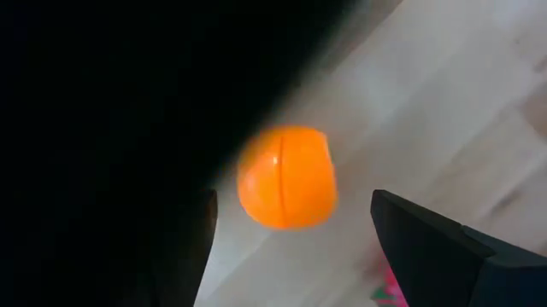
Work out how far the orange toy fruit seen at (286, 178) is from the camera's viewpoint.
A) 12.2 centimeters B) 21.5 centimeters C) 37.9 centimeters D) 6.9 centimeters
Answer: A) 12.2 centimeters
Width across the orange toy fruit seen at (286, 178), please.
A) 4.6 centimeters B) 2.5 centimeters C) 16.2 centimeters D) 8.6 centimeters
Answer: A) 4.6 centimeters
